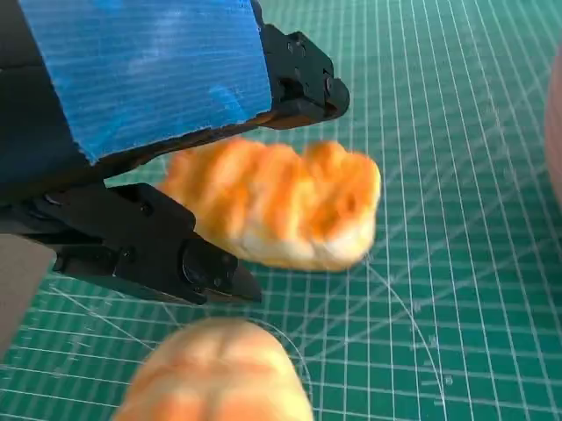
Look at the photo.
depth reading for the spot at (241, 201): 158 mm.
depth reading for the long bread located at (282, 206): 153 mm.
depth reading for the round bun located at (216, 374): 113 mm.
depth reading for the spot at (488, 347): 143 mm.
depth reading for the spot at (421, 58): 252 mm.
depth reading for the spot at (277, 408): 104 mm.
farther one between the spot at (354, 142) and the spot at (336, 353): The spot at (354, 142).
